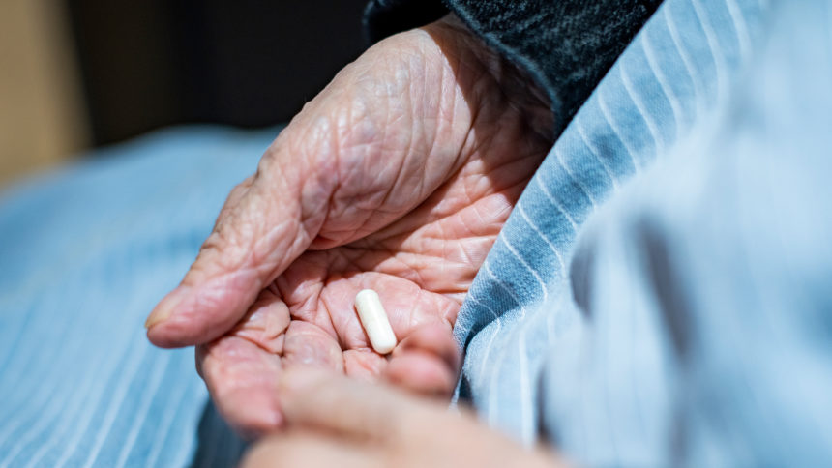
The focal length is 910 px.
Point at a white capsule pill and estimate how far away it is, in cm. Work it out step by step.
Position in the image: (374, 321)
Edges: (362, 289), (388, 352)
Size in pixels = sqrt((388 - 362)**2 + (352 - 289)**2) = 68 px
Real size ~ 1.8 cm
Distance from the camera = focal length * real size / size in pixels = 910 * 1.8 / 68 = 24.1 cm
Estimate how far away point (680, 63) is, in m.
0.227
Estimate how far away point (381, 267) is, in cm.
26.6
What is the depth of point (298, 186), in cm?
23.1
